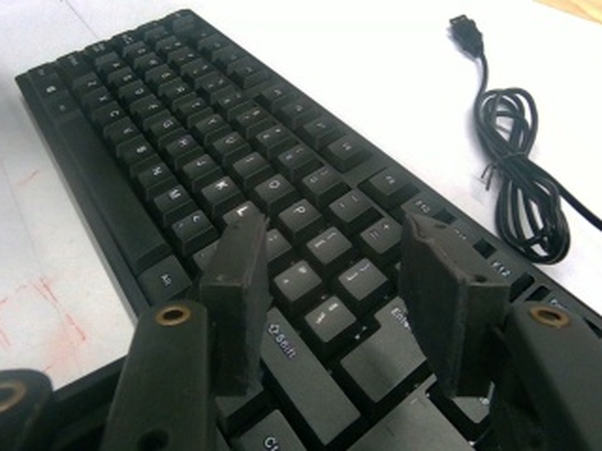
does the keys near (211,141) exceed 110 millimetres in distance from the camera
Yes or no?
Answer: Yes
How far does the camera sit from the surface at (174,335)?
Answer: It's roughly 65 millimetres from the lens.
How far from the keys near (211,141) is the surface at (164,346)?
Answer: Straight line: 156 millimetres.
